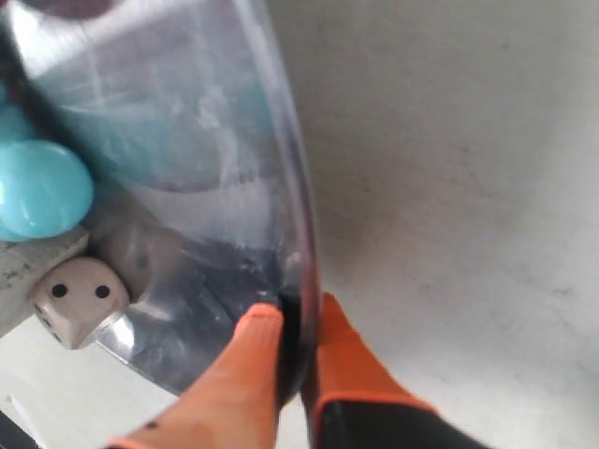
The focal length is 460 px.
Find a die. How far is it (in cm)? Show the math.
Position in the image: (81, 296)
Opposite edges: (52, 270), (103, 325)
Span in the image = √((103 - 52)² + (325 - 270)²) = 75 px
Physical span ≈ 2.8 cm
Distance = focal length · physical span / span in the image = 460 · 2.8 / 75 = 17.2 cm
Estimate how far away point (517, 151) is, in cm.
9.6
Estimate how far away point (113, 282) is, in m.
0.182
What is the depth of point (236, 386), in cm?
7.4
